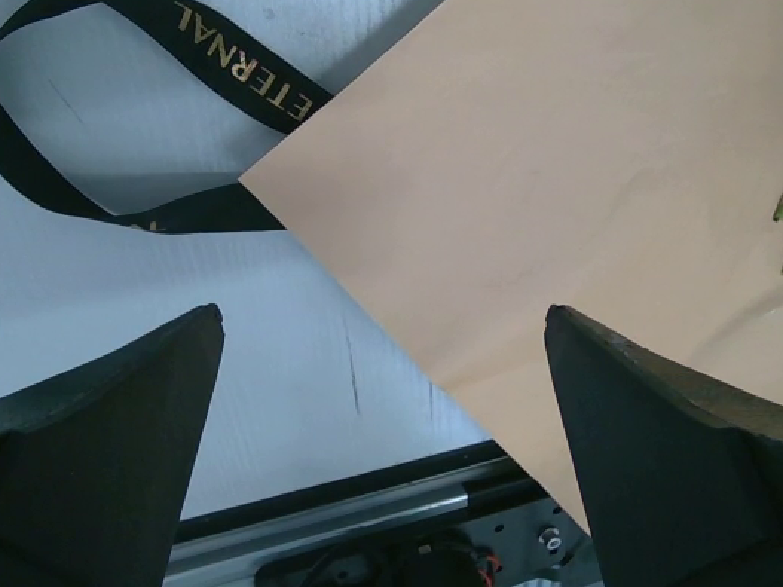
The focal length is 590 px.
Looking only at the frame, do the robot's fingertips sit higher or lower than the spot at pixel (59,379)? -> higher
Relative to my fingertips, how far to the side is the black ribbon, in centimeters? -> 5.8 centimeters left
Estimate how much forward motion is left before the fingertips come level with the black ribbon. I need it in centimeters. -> 10.8 centimeters
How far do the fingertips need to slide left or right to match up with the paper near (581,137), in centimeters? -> 8.8 centimeters right
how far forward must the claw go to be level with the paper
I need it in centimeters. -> 12.4 centimeters
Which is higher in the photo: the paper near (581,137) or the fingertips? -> the paper near (581,137)
